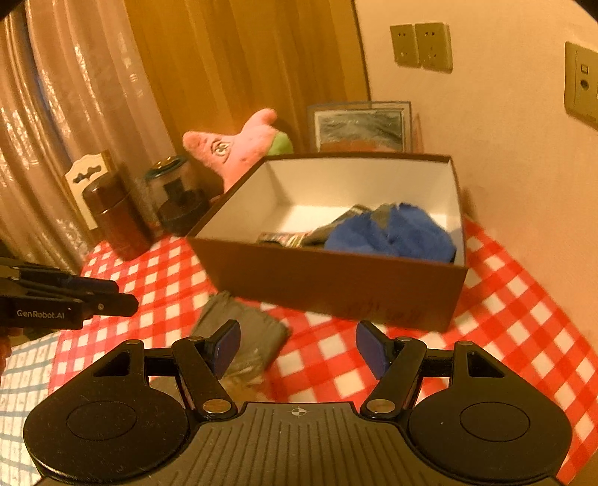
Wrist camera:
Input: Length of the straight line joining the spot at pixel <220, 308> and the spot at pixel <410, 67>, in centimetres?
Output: 56.1
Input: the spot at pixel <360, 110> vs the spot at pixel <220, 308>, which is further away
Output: spot at pixel <360, 110>
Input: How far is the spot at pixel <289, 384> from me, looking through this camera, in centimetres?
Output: 30.1
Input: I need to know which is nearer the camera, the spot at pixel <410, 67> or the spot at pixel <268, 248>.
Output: spot at pixel <268, 248>
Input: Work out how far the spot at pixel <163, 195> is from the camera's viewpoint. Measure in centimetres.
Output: 52.3
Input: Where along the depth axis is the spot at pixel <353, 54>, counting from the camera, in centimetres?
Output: 53.9
